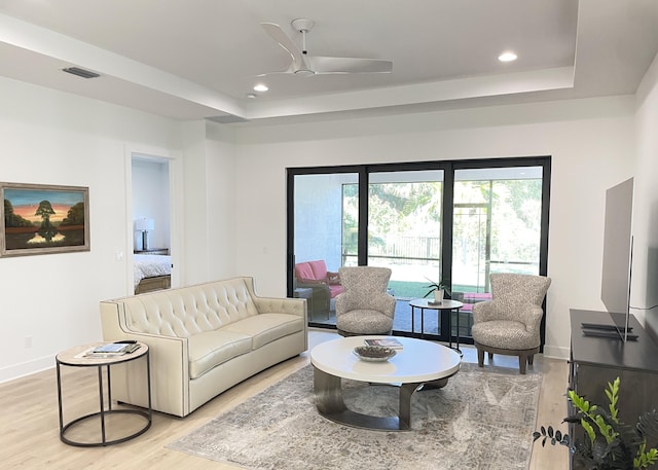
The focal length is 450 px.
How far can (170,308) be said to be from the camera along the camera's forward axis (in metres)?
4.14

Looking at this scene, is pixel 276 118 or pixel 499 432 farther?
pixel 276 118

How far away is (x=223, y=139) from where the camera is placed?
6.53 m

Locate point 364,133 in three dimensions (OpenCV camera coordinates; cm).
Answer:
(47, -135, 596)

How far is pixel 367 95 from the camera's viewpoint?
17.5ft

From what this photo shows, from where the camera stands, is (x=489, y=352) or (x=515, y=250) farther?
(x=515, y=250)

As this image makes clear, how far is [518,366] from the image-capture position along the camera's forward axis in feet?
15.3

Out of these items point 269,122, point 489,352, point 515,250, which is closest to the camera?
point 489,352

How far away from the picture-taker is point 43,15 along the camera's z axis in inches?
132

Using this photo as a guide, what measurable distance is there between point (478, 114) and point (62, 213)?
4756 mm

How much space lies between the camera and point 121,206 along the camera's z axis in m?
5.34

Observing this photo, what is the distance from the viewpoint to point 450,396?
386 centimetres

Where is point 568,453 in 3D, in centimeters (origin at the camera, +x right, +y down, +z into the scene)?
(157, 143, 295)

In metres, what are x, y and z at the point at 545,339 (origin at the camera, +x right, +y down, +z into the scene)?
(2.46, 1.19, 5.11)

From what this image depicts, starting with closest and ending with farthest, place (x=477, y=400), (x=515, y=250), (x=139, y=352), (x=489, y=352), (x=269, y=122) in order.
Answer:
(x=139, y=352)
(x=477, y=400)
(x=489, y=352)
(x=515, y=250)
(x=269, y=122)

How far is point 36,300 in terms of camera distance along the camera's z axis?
4.46 meters

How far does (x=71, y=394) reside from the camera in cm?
391

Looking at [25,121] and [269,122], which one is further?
[269,122]

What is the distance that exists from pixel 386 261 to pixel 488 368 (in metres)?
1.97

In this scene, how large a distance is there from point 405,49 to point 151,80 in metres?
2.54

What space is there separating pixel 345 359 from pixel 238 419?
3.08ft

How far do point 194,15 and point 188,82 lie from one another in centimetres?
176

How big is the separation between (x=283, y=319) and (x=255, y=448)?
1.90 meters
